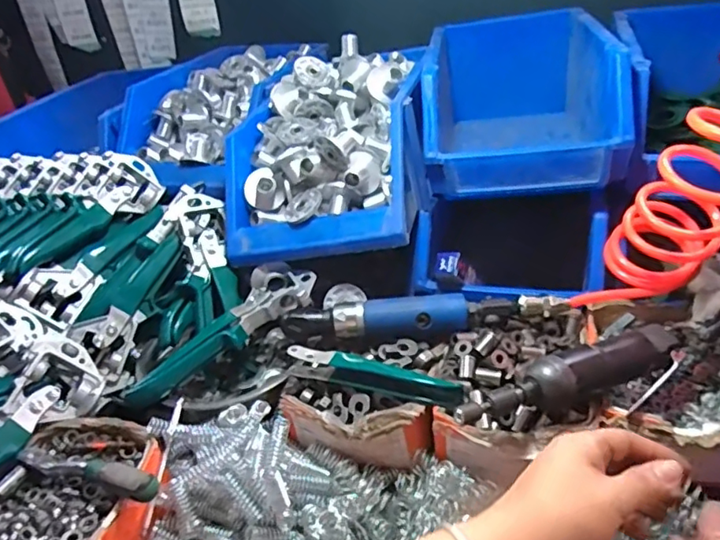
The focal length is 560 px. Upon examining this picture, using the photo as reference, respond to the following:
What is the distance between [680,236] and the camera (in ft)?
1.625

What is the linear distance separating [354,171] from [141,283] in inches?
10.08

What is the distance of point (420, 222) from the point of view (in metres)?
0.637

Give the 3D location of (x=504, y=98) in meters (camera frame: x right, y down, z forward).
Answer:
(0.218, -0.260, 0.854)

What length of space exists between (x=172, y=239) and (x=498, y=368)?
37.0cm

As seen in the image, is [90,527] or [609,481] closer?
[609,481]

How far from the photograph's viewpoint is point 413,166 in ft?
1.976

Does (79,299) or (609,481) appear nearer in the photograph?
(609,481)

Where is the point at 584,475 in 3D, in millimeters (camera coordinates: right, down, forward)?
(132, 121, 332)

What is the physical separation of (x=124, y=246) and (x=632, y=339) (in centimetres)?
53.9

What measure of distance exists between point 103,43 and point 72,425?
0.845 metres

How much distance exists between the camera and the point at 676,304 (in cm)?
55.4

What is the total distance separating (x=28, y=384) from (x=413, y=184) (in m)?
0.420

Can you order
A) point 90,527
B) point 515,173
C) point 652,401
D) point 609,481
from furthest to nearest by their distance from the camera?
1. point 515,173
2. point 652,401
3. point 90,527
4. point 609,481

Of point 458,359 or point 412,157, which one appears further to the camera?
point 412,157

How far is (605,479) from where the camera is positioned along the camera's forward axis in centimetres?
33.3

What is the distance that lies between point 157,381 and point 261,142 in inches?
11.28

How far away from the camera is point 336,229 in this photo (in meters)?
0.571

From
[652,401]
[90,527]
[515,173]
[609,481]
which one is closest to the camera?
[609,481]

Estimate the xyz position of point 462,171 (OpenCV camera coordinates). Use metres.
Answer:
(0.105, -0.100, 0.576)

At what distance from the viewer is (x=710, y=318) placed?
1.557 ft

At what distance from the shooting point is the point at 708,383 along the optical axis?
1.621ft

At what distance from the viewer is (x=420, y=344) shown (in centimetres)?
53.3
